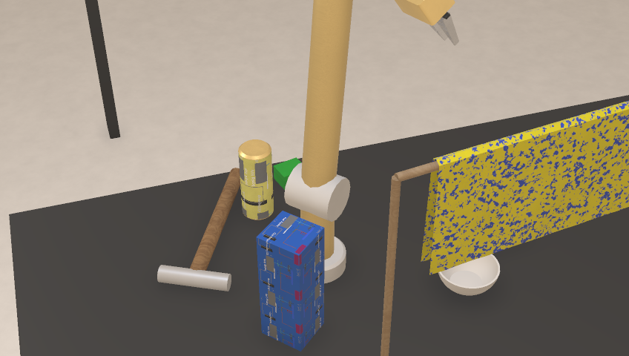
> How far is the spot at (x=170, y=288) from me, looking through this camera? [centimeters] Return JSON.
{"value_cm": 140}
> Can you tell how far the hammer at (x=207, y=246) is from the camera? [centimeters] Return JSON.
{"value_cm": 144}
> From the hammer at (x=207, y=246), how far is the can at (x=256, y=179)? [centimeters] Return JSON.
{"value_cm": 13}
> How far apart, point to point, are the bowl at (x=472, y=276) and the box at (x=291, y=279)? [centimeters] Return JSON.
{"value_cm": 34}
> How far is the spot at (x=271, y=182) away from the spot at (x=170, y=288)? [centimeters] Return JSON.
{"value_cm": 24}
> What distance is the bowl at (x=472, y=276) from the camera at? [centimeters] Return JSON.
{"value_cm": 142}
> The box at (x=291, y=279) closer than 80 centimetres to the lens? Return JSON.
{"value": false}
